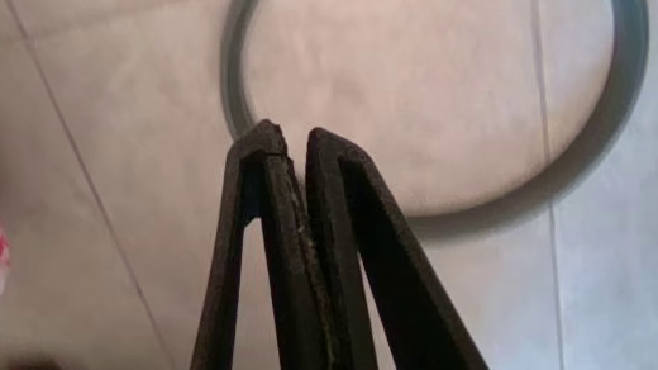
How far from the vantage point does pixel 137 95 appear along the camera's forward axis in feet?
1.68

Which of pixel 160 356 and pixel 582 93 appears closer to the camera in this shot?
pixel 582 93

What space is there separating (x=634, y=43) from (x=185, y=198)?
0.985ft

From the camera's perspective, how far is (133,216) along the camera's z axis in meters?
0.57

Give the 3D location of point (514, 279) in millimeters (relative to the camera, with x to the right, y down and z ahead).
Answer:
(134, 69, 619)

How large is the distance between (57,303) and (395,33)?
1.077 ft

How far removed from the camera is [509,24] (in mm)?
501

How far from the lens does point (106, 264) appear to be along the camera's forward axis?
0.59 m

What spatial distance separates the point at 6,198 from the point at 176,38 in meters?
0.18

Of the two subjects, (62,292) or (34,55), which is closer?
(34,55)

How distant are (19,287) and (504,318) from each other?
1.222ft

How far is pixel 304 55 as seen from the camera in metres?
0.50

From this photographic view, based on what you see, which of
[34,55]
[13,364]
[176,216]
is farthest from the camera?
[13,364]

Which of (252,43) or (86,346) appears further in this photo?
(86,346)

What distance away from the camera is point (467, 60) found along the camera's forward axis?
0.51 m

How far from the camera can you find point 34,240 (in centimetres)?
57.4

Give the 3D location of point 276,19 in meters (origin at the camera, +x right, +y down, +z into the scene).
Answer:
(-0.033, -0.099, 0.488)

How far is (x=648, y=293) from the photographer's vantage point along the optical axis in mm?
634

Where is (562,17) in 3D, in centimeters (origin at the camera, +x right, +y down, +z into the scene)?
(13.6, -10.0, 50.1)

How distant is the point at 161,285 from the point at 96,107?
6.21 inches

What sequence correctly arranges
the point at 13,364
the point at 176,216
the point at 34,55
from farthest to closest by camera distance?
the point at 13,364 > the point at 176,216 > the point at 34,55

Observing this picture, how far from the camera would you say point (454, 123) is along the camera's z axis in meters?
0.54

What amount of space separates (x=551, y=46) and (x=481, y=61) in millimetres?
42
